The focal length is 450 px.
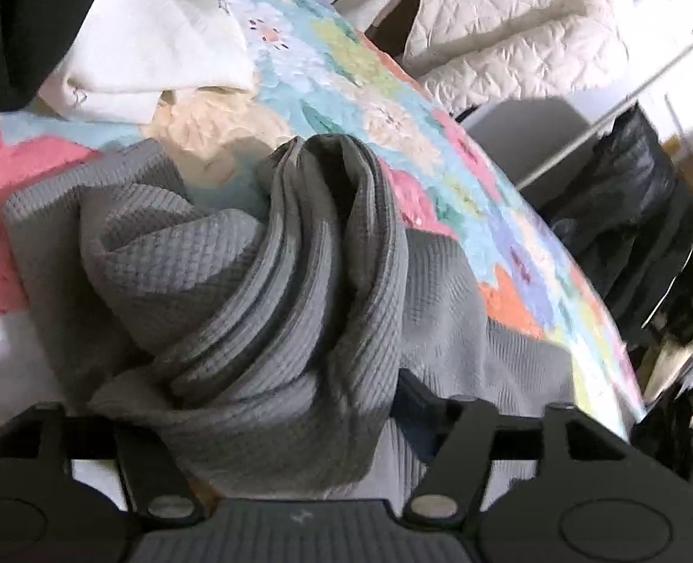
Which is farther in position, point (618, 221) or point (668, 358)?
point (668, 358)

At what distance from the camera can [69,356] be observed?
0.11 m

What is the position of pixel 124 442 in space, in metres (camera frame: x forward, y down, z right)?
(0.077, 0.032, -0.043)

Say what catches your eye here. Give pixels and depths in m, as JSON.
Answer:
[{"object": "floral quilt", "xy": [332, 52], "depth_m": 0.426}]

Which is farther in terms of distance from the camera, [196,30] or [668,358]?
[668,358]

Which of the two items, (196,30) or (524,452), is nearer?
(524,452)

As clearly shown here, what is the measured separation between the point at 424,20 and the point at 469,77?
5.83 inches

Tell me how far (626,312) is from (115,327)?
1.41 metres

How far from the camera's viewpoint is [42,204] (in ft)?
0.38

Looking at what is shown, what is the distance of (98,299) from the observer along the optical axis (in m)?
0.11

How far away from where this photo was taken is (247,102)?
9.78 inches

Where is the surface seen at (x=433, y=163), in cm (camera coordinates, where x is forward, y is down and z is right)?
(42.8, -11.5, 8.7)

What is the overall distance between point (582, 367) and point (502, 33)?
0.66 metres

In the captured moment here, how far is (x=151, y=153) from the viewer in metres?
0.15

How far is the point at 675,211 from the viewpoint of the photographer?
3.498 ft

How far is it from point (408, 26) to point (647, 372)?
1490mm

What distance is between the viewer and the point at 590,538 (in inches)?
2.01

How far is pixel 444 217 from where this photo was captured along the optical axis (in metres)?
0.36
